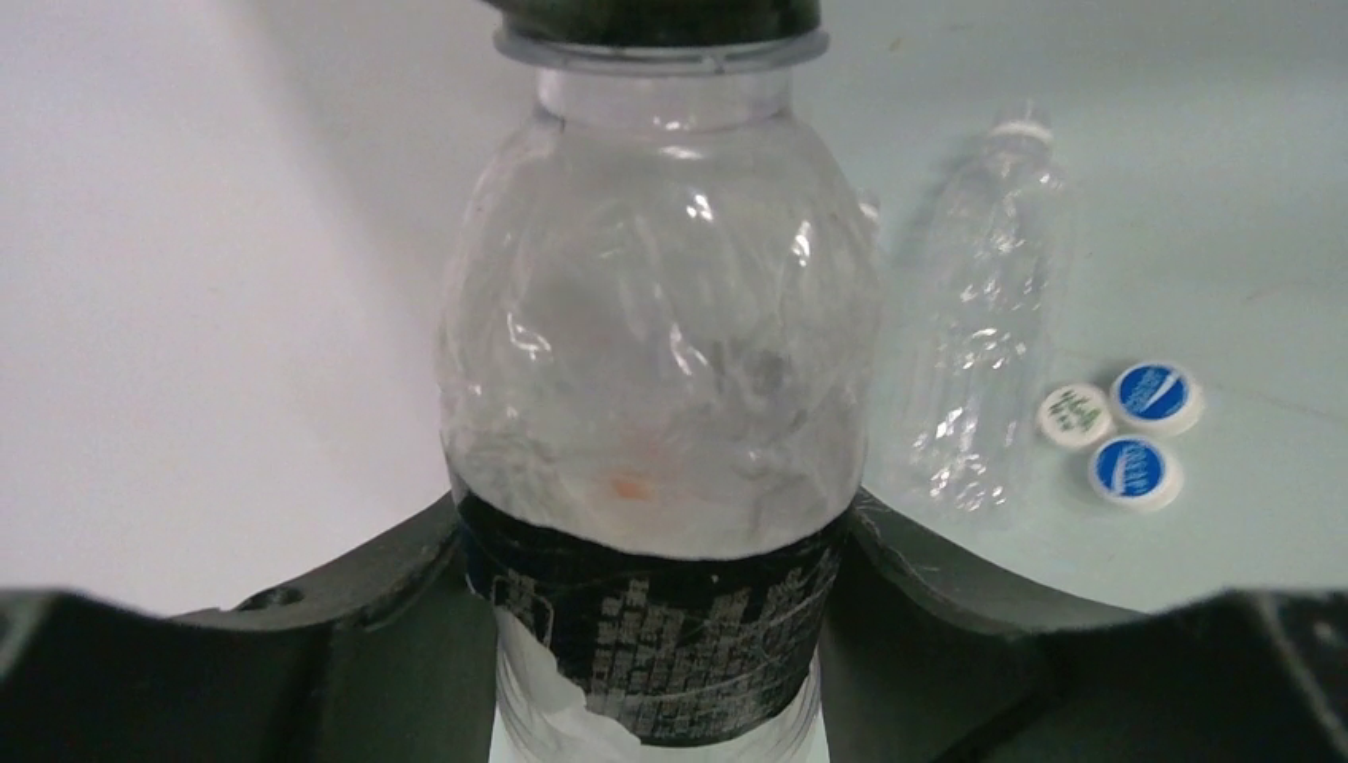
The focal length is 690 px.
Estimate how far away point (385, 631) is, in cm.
6.8
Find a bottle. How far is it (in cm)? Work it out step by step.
Position in the image: (994, 255)
Endpoints: (912, 296), (1050, 322)
Apparent size = sqrt((1050 - 912)^2 + (322 - 296)^2) = 140 px
Actual size: about 7.6 cm
Depth = focal length * actual size / apparent size = 690 * 7.6 / 140 = 37.5 cm
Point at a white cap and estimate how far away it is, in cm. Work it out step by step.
Position in the image: (1073, 417)
Endpoints: (1064, 387), (1082, 448)
Apparent size = sqrt((1082 - 1064)^2 + (448 - 387)^2) = 64 px
Actual size: about 2.8 cm
Depth = focal length * actual size / apparent size = 690 * 2.8 / 64 = 30.2 cm
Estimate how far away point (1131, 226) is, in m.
0.321
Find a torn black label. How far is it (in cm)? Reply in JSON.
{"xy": [681, 636], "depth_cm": 8.2}
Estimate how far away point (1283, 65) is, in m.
0.299
